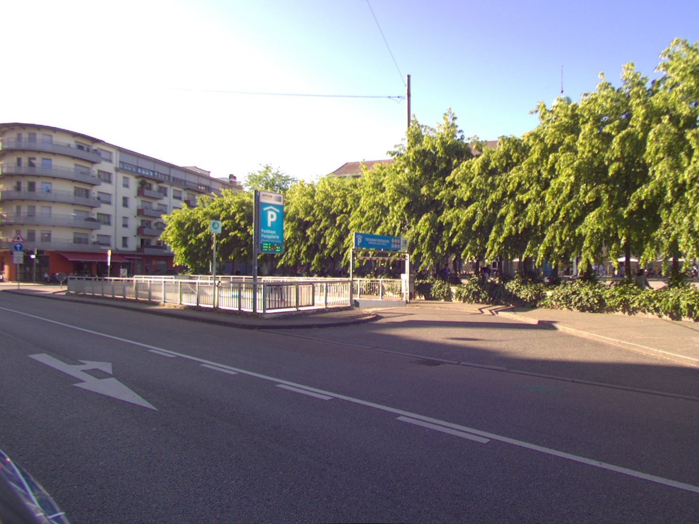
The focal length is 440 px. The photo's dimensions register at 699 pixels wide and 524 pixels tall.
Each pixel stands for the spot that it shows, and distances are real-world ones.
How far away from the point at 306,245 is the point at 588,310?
18.2 m

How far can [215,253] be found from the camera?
34631mm

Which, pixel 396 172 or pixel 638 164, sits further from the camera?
pixel 396 172

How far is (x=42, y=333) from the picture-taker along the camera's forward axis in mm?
10926

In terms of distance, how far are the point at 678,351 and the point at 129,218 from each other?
6853 centimetres

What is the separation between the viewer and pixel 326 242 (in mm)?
27158

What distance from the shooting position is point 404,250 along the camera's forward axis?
62.5ft

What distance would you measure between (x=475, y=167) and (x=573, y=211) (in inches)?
168

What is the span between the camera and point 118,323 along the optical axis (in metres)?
13.5

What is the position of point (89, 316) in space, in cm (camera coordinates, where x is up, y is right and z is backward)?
(-186, -909, -1564)

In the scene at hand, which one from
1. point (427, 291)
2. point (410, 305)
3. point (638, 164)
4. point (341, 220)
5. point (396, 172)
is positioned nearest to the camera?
point (638, 164)

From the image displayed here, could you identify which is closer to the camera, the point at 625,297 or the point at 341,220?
the point at 625,297

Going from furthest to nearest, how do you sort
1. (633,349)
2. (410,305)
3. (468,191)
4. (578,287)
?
(410,305) > (468,191) > (578,287) > (633,349)

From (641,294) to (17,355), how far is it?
1546 cm

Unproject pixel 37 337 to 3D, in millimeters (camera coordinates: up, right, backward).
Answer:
(-1675, -7126, -10276)

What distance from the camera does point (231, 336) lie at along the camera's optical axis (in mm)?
10913

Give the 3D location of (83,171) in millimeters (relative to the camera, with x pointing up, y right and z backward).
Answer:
(11383, -34289, -57619)

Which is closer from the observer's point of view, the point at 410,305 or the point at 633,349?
the point at 633,349

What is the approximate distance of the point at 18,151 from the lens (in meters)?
51.7

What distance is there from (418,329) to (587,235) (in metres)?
6.90

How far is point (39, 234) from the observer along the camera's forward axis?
53230mm

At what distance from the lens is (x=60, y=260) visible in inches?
2154

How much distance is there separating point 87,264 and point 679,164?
63.8 meters
